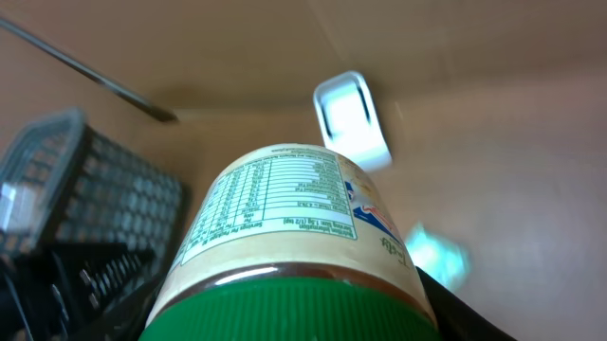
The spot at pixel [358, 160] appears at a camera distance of 48.3 centimeters.
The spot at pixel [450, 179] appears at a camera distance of 43.6 centimeters.
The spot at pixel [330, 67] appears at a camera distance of 51.6 centimeters.
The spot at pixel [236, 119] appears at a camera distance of 73.9 centimeters.
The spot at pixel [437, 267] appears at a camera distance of 37.7 centimeters.
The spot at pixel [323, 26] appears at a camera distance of 43.3 centimeters.
